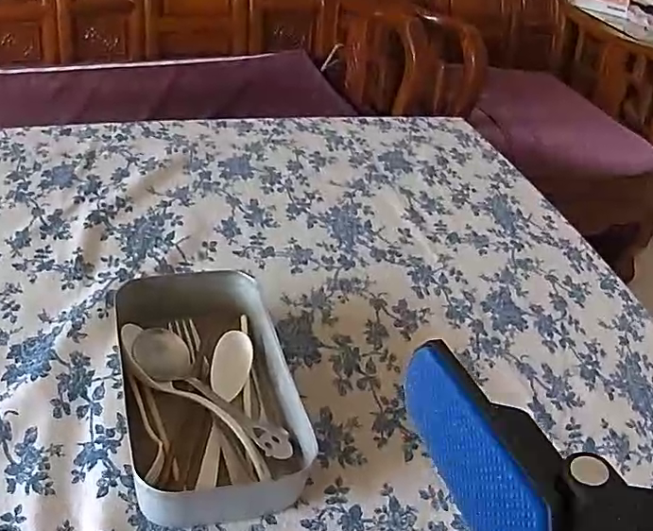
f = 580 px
1. Estimate the distance between the camera and the spot at (385, 15). (in centimeters) Return JSON.
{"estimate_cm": 107}
2. How far away does the spot at (94, 242) sit from the point where this was shot (centimeters)? Return JSON.
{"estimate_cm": 59}
3. I want to know how far the spot at (473, 211) is from the camera. (in centimeters) Return JSON.
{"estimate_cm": 75}
